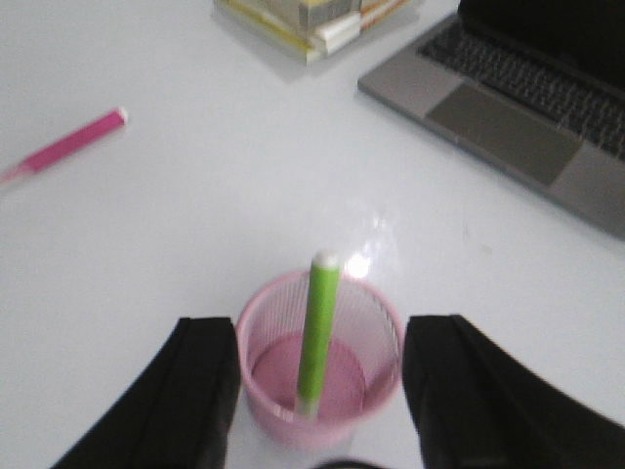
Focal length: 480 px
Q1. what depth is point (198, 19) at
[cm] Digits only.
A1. 55.9

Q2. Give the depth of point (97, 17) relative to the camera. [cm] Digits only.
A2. 54.3

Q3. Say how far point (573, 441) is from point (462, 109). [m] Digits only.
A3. 0.460

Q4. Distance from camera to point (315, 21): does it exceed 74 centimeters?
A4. No

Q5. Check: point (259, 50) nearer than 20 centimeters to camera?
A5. No

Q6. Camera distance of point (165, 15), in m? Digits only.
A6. 0.557

